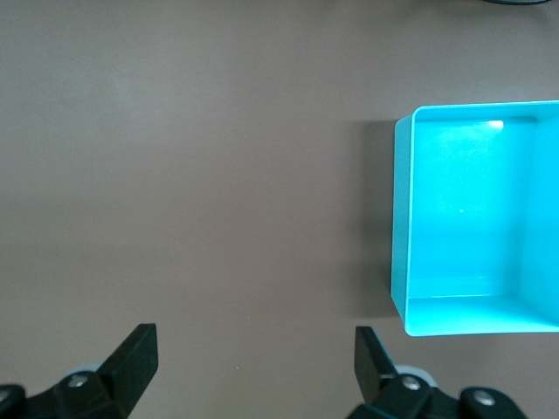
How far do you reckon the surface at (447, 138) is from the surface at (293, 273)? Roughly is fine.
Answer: 0.33m
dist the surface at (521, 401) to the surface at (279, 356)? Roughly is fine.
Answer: 0.45m
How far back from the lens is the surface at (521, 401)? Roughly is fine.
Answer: 0.61m
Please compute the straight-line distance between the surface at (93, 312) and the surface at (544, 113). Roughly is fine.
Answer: 0.79m
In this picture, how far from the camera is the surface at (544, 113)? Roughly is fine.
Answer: 0.48m
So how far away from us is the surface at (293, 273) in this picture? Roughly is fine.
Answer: 0.57m
